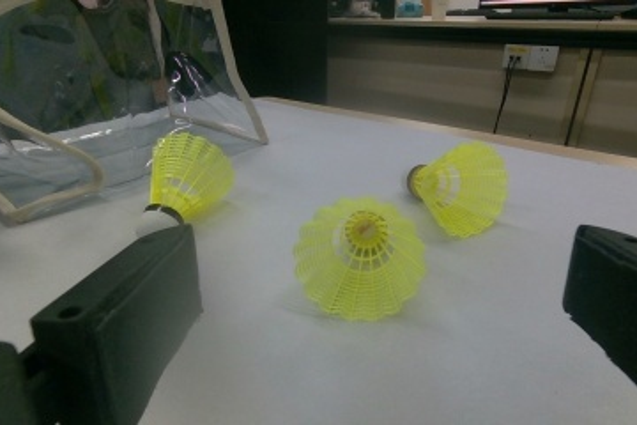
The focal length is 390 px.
Estimate depth: the yellow shuttlecock at pixel (358,248).
a. 236 mm
b. 492 mm
Answer:
a
How wide do my fingers need to spread to hold the yellow shuttlecock at pixel (358,248)?
a. 65 mm
b. 123 mm
c. 444 mm
d. 233 mm
Answer:
a
